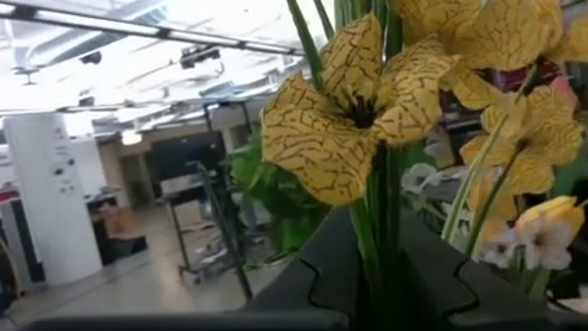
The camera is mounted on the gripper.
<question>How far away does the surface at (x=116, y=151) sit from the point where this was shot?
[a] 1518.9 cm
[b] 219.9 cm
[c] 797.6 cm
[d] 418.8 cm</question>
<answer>[d]</answer>
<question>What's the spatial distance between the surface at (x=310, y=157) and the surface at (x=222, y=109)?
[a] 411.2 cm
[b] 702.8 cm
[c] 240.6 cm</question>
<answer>[a]</answer>
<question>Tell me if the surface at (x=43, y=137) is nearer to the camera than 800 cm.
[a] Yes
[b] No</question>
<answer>[a]</answer>
